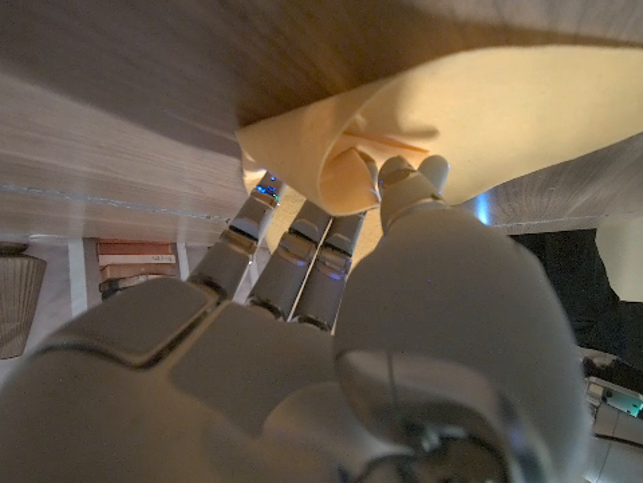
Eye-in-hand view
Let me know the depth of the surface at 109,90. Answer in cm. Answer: 10.0 cm
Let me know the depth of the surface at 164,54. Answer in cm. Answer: 8.8 cm
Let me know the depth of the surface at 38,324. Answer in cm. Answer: 37.3 cm
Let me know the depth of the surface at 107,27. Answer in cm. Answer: 7.8 cm
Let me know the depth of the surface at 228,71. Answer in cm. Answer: 9.7 cm
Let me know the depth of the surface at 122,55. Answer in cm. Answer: 8.7 cm
